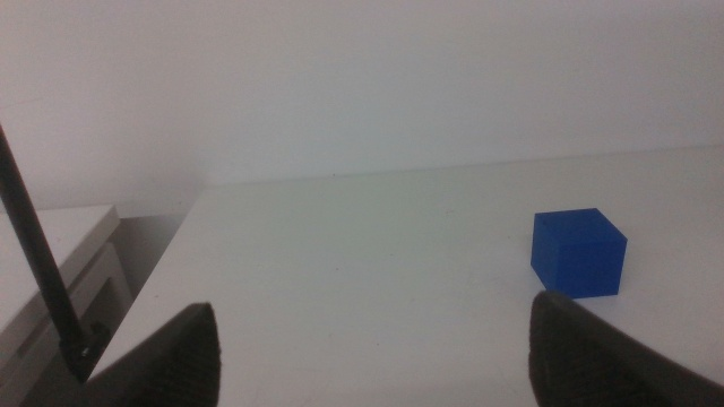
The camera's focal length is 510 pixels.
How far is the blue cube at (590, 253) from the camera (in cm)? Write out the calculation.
Actual size ≈ 7.1 cm
Edge pixels: (532, 253), (625, 253)
Size in pixels = 625 − 532 = 93 px
Distance from the camera = focal length × actual size ÷ size in pixels = 510 × 7.1 ÷ 93 = 38.9 cm
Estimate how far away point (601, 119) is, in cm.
63.0
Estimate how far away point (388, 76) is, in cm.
60.6
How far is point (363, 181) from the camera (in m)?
0.647
